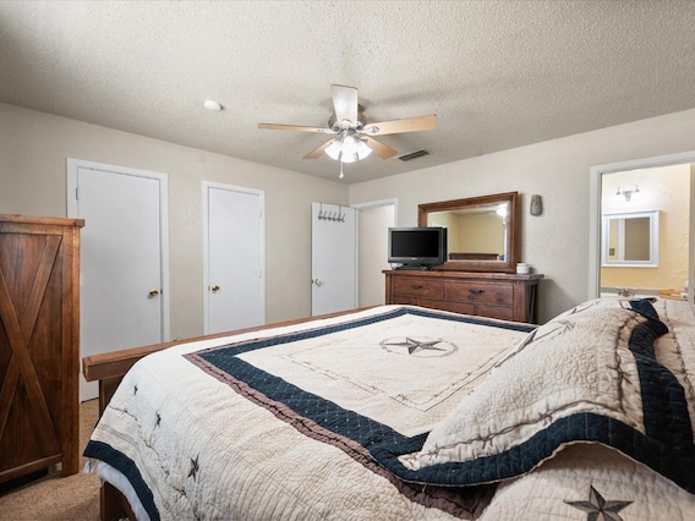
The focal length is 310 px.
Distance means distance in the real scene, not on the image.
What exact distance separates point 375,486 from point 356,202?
459 cm

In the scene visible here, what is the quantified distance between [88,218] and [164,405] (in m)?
2.65

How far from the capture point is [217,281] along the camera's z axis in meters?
3.62

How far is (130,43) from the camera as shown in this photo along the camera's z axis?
1713mm

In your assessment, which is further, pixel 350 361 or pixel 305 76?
pixel 305 76

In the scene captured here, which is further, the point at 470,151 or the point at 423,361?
the point at 470,151

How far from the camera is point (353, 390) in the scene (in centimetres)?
94

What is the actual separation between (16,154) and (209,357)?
2716 millimetres

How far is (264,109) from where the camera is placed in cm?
244

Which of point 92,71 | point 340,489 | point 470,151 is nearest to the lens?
point 340,489

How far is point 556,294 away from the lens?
305 cm

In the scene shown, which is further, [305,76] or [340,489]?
[305,76]

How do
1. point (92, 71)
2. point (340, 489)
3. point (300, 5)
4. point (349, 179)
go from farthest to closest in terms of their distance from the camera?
point (349, 179), point (92, 71), point (300, 5), point (340, 489)

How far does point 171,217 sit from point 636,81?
399cm

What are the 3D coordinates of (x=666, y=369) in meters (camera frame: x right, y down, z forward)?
(0.53, 0.18, 0.51)

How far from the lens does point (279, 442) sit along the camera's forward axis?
69 centimetres

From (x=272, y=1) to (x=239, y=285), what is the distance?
295 cm

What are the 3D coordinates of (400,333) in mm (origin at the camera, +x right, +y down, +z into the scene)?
(277, 375, 1592)

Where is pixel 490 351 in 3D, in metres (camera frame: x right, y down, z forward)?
(0.59, 0.38, 1.27)

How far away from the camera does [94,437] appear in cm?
119

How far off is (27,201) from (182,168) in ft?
4.08

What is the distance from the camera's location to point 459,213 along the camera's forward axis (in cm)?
379

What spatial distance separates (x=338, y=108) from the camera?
1.97 meters
